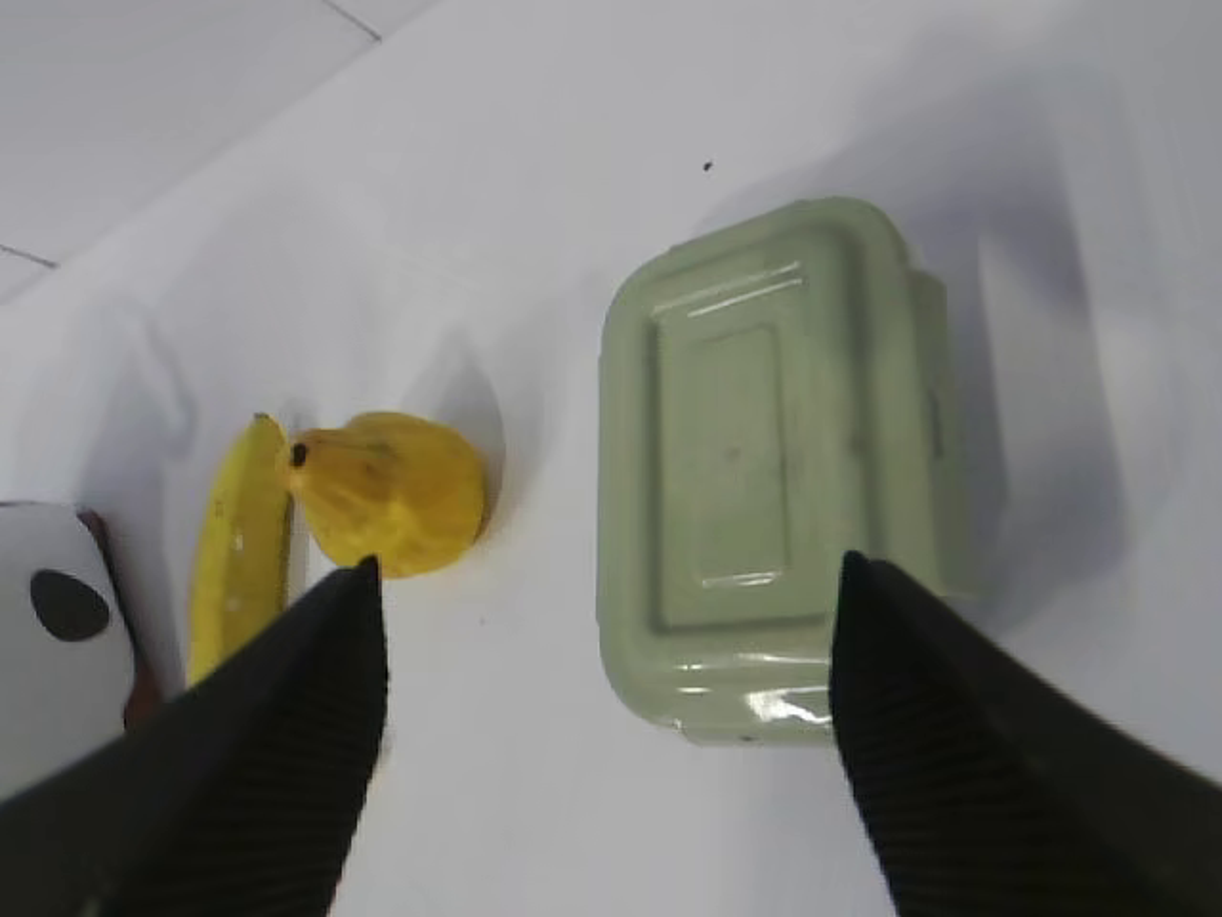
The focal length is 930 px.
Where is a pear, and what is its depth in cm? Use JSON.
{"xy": [392, 490], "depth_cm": 35.4}
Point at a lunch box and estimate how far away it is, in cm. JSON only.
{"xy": [785, 459], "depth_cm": 25.1}
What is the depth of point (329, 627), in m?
0.097
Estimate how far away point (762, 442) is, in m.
0.257
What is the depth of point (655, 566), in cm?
26.6
